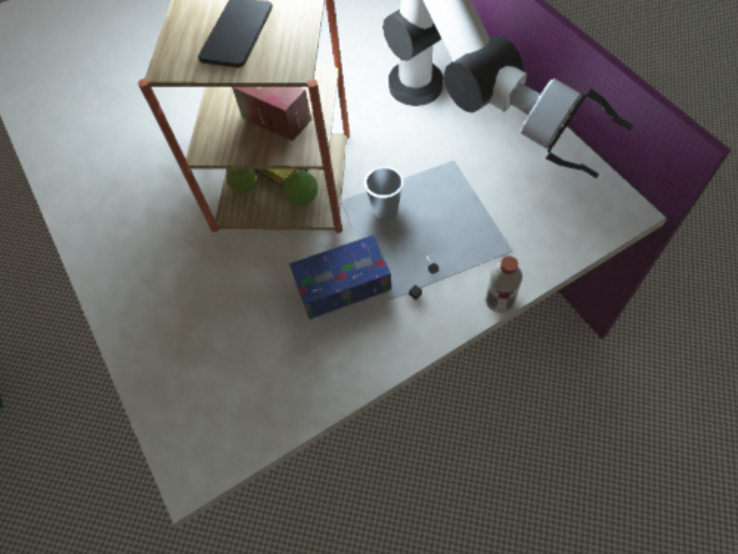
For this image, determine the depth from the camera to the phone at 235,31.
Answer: I'd estimate 0.98 m.
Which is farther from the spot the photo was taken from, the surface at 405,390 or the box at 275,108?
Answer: The surface at 405,390 lies farther out.
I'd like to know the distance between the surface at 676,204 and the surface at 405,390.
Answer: Around 0.88 m, point to point.
